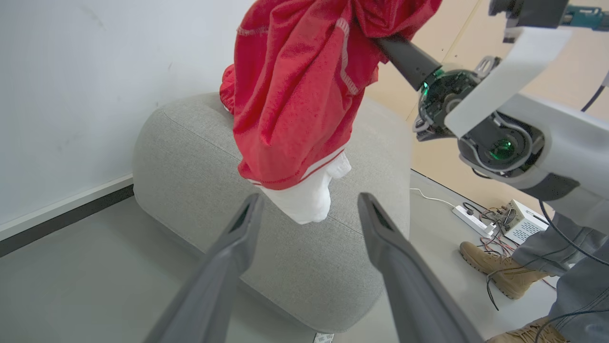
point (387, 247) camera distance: 76 mm
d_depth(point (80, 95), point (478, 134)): 237 mm
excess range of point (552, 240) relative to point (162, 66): 196 mm
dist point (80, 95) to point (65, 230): 313 mm
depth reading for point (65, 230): 501 mm
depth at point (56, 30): 335 mm
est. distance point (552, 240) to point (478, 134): 914 mm
